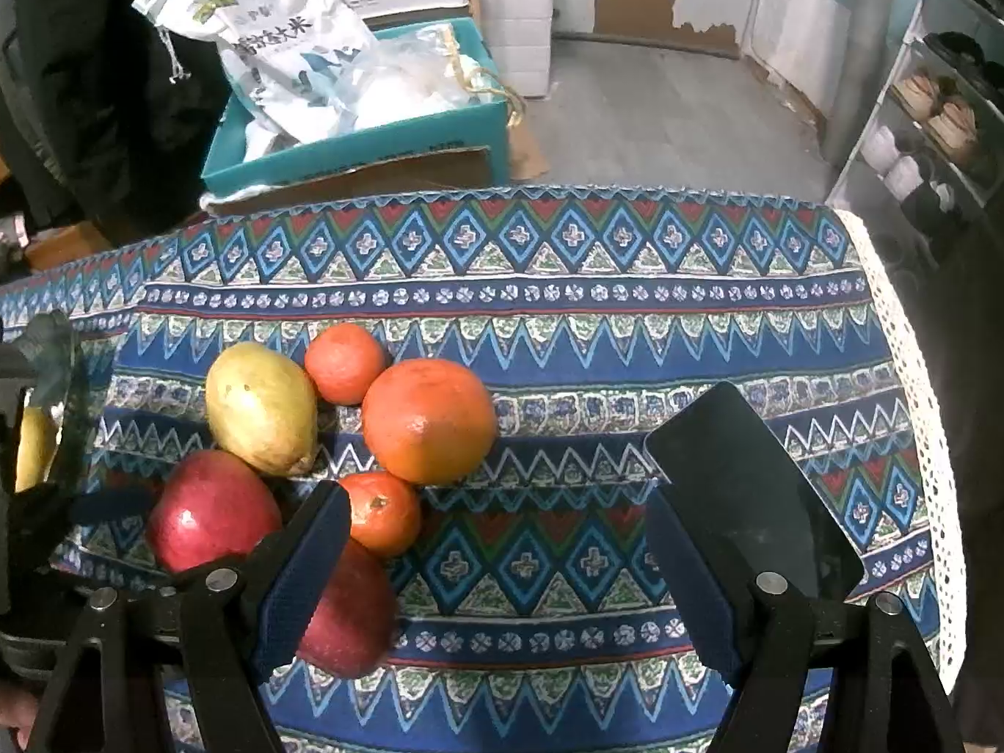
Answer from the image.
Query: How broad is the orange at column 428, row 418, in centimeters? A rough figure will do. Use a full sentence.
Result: To fit around the orange at column 428, row 418, the fingers should spread 7 centimeters.
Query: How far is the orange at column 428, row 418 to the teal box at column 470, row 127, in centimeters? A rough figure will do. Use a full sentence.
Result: From the orange at column 428, row 418 to the teal box at column 470, row 127 it is 36 centimeters.
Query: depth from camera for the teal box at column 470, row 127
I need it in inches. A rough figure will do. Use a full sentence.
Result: The teal box at column 470, row 127 lies at roughly 17 inches from the camera.
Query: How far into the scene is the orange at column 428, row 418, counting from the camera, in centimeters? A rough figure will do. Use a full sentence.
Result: From the viewpoint of this photo, the orange at column 428, row 418 is 20 centimeters away.
